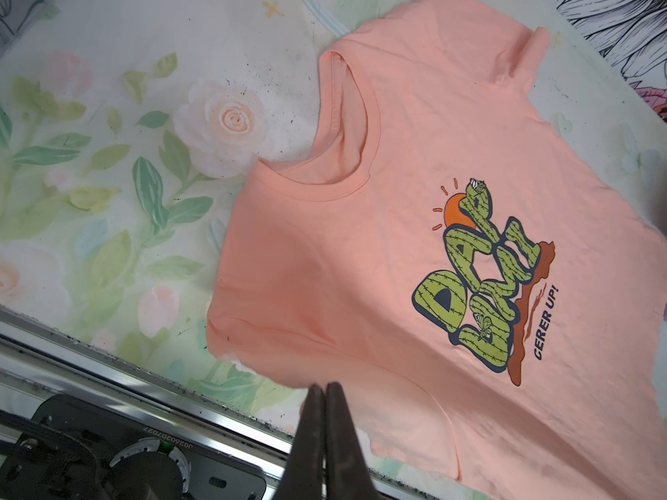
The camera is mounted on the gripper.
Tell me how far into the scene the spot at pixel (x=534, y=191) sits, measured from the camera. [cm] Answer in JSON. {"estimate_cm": 42.1}
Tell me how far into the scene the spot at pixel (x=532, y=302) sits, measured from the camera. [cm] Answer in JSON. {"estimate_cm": 40.3}
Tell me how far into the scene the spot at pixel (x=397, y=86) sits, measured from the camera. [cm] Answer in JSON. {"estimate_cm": 35.8}
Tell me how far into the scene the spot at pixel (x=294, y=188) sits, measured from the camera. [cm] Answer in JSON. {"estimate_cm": 29.9}
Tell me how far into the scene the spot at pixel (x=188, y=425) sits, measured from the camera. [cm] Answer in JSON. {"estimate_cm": 25.9}
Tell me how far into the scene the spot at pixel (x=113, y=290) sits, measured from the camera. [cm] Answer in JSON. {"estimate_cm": 24.8}
